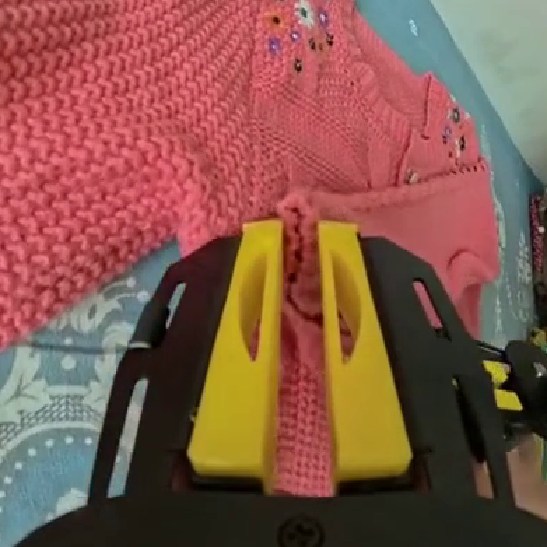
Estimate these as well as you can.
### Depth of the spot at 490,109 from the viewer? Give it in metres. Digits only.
0.901

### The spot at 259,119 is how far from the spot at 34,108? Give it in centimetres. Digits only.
14.3

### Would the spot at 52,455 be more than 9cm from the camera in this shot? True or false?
True.

